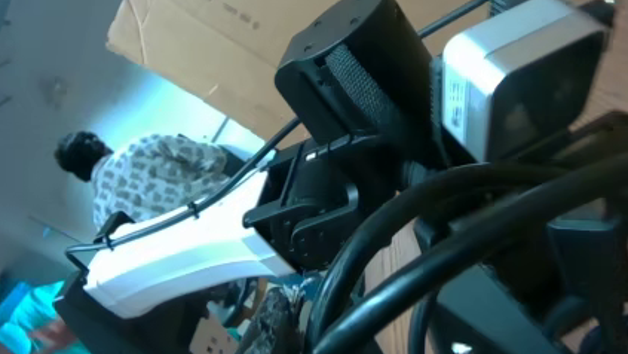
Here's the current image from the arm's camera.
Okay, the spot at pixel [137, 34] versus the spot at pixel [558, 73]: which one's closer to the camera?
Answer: Pretty sure it's the spot at pixel [558, 73].
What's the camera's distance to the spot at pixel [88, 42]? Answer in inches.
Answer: Roughly 134.5 inches from the viewpoint.
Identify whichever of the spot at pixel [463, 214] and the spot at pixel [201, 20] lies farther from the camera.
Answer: Looks like the spot at pixel [201, 20].
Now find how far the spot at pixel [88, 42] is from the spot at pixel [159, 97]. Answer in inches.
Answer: Around 24.5 inches, point to point.
